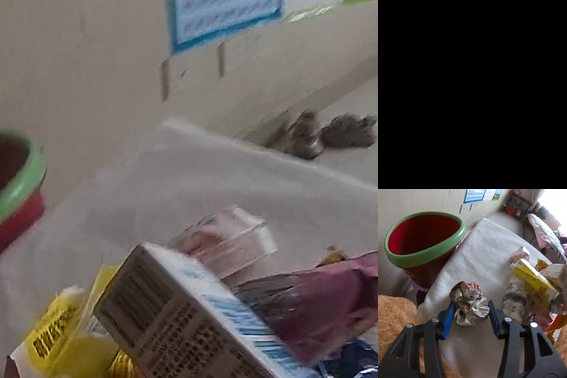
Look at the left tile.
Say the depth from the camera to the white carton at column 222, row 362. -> about 5.4 in
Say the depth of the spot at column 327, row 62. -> about 55.1 in
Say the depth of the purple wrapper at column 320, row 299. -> about 7.4 in
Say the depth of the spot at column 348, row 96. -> about 61.5 in
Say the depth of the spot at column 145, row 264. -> about 6.4 in
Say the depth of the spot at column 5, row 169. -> about 20.0 in
